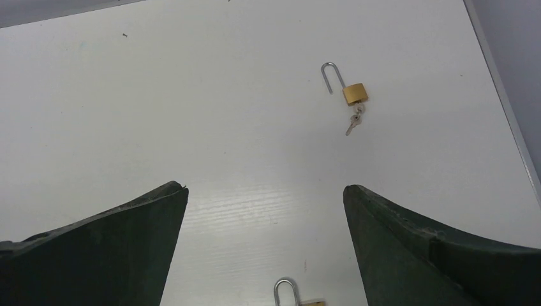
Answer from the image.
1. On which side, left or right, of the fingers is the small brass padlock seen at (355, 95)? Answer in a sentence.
To grasp the small brass padlock seen at (355, 95), the jaws have to slide right.
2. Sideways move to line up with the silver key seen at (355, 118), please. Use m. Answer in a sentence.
The lateral offset of the silver key seen at (355, 118) from the gripper fingertips is 0.130 metres to the right.
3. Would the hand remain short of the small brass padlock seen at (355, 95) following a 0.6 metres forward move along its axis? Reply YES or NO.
NO.
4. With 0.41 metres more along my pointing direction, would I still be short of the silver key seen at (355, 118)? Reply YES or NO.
NO.
